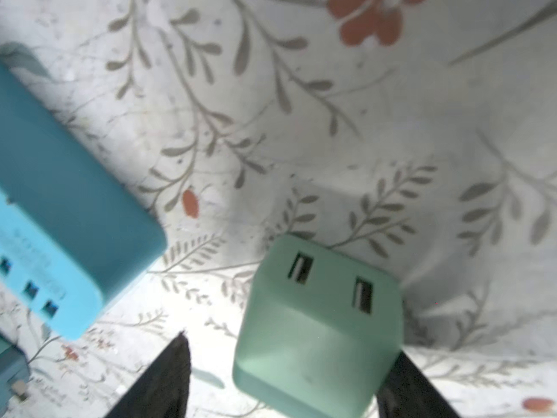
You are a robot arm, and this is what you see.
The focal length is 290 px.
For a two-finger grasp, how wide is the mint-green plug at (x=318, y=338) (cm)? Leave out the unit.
4.0

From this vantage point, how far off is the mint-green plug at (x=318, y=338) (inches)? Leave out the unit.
3.0

